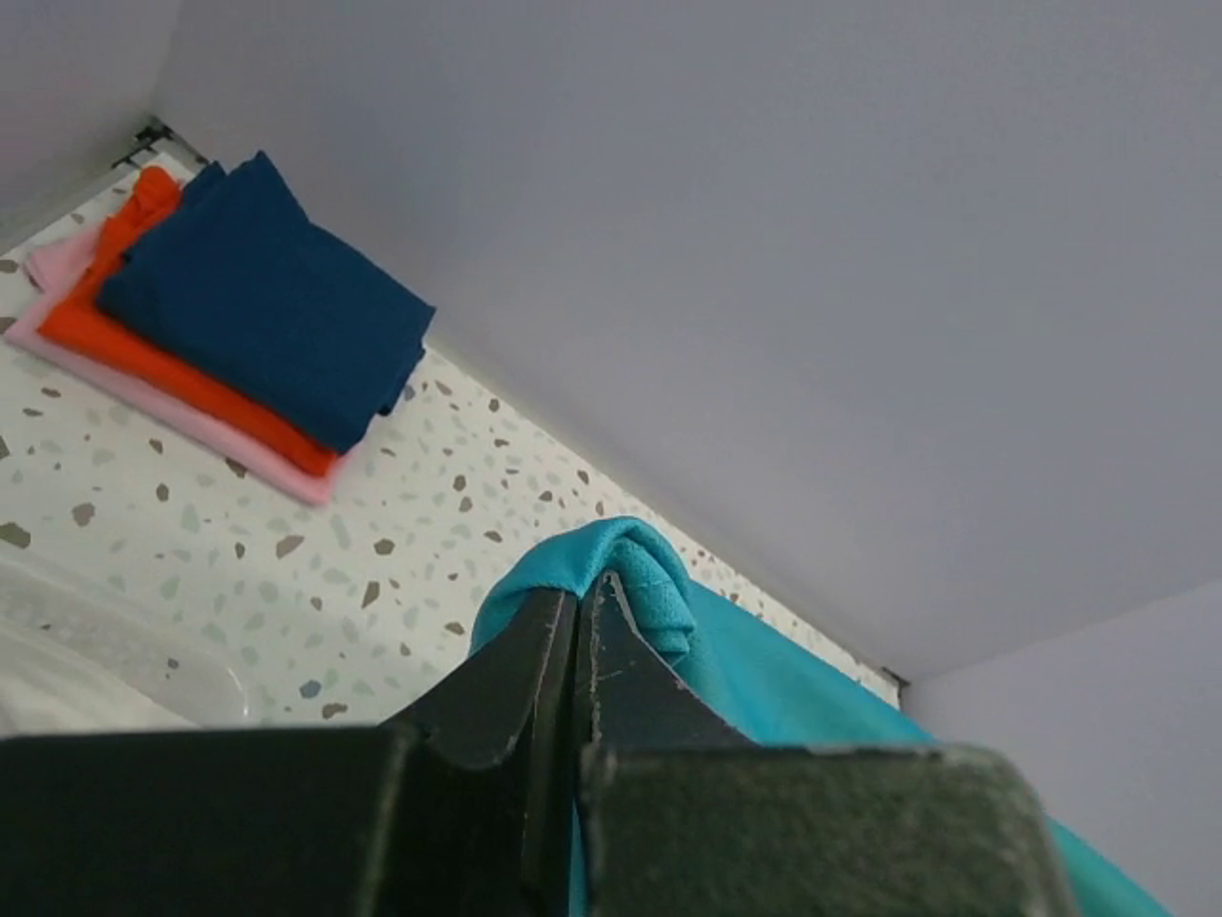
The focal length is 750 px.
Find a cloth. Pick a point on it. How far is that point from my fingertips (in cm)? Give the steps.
Where the fingertips would meet: at (582, 588), depth ≈ 14.8 cm
Cloth: at (302, 325), depth ≈ 59.8 cm
Ahead = object depth - fingertip depth = 59.8 - 14.8 = 45.0 cm
Right of the fingertips ≈ -25.1 cm
Down from the fingertips ≈ -13.7 cm
Total distance = √(ahead² + right² + down²) = √(45.0² + (-25.1)² + (-13.7)²) = 53.3 cm
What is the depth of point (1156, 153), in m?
0.571
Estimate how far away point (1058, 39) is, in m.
0.527
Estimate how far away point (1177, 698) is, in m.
0.847
